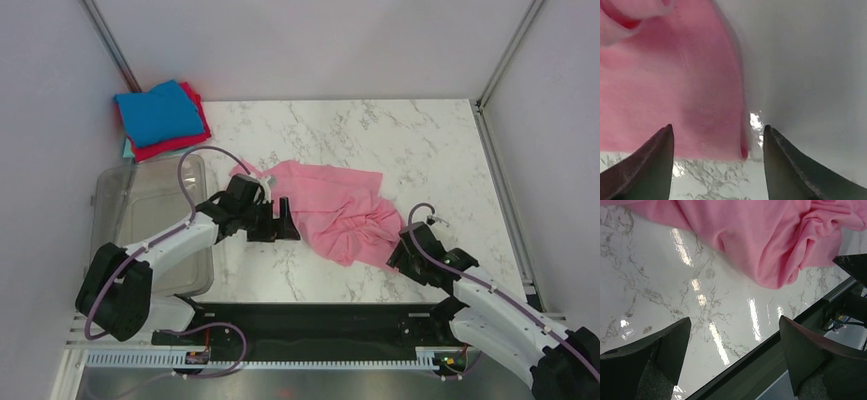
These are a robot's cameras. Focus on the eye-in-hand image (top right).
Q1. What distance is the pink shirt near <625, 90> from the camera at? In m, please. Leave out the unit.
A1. 0.156

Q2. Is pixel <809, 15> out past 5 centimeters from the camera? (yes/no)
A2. Yes.

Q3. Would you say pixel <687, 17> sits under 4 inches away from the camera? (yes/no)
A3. No.

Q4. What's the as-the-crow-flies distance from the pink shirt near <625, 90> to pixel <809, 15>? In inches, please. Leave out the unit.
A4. 3.6

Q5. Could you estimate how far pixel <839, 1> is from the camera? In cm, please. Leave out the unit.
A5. 12.3

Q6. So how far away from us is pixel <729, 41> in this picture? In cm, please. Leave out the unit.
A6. 13.9

